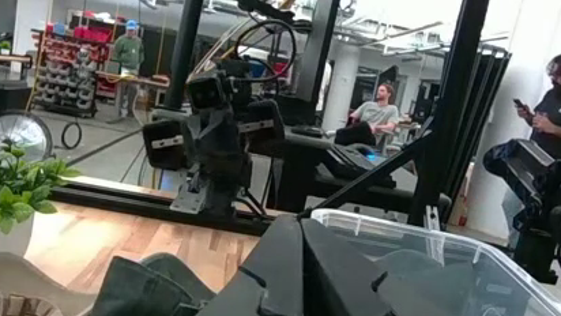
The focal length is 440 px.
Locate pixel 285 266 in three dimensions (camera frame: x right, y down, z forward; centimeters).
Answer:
(0.1, 1.9, 7.7)

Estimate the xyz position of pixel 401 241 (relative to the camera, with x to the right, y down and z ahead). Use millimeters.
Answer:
(128, 90, 475)

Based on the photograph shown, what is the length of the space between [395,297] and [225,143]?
0.64 meters

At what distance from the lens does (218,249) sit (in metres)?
0.72

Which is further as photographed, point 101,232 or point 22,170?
point 101,232

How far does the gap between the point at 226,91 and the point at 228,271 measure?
269 millimetres

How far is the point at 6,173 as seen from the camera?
1.553ft

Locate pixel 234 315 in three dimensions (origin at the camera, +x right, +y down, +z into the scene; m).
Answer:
(-0.006, 0.022, 0.061)

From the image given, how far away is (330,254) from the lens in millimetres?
84

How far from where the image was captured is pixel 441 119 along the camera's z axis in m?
0.71

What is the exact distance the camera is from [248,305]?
64 mm

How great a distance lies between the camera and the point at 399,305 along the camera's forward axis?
65 millimetres

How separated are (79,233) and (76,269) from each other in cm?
11.8

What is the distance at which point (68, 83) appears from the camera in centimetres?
440.0

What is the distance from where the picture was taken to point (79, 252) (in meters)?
0.61

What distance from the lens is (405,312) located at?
0.206 ft

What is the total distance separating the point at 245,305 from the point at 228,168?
28.51 inches

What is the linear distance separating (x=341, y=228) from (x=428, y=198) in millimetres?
355

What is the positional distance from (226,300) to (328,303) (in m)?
0.02
